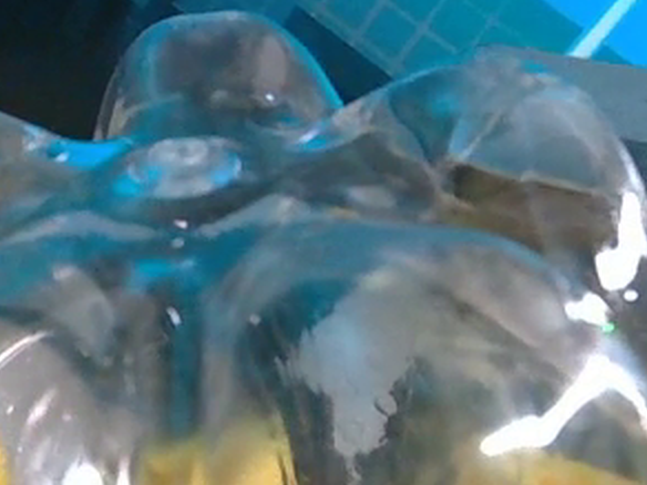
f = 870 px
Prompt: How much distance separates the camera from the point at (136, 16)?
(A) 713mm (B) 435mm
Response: A

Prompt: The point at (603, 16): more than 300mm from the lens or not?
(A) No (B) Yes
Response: B

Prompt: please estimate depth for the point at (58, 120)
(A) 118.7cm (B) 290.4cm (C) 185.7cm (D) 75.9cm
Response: D

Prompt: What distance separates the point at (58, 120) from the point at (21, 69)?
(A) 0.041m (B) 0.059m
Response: B

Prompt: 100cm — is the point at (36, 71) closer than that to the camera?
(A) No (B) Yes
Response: B

